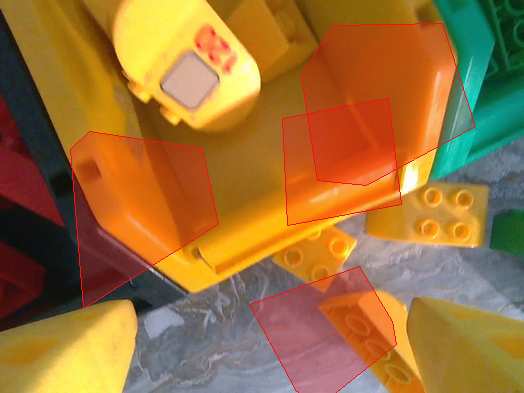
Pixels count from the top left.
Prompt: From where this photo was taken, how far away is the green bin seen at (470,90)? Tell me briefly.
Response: Its depth is about 0.108 m.

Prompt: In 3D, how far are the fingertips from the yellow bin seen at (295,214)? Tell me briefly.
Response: 0.051 m.

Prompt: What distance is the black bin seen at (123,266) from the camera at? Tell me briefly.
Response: Close to 0.113 m.

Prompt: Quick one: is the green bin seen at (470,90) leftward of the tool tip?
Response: nope

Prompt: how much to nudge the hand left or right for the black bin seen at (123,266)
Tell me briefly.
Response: Close to 0.052 m left.

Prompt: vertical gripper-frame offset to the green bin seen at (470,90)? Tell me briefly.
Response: You need 0.058 m up.

